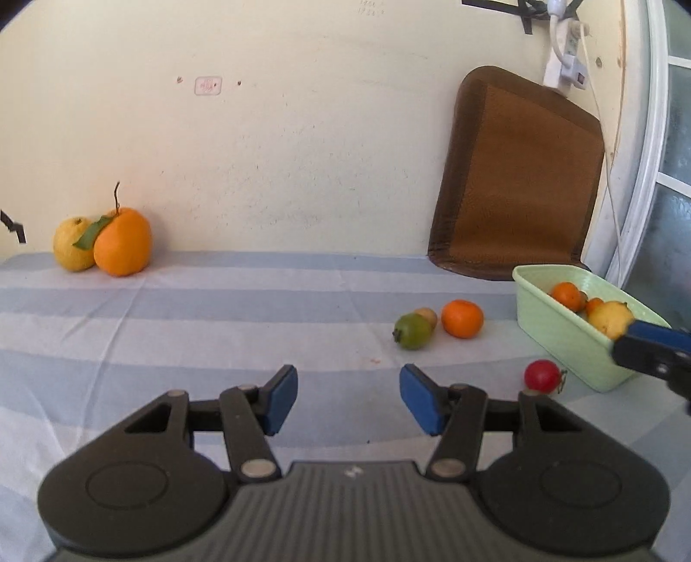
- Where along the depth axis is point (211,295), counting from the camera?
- 29.5 centimetres
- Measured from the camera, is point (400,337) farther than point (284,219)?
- No
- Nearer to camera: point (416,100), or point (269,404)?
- Point (269,404)
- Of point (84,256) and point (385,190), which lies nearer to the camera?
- Point (84,256)
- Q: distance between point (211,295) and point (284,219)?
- 16.6 centimetres
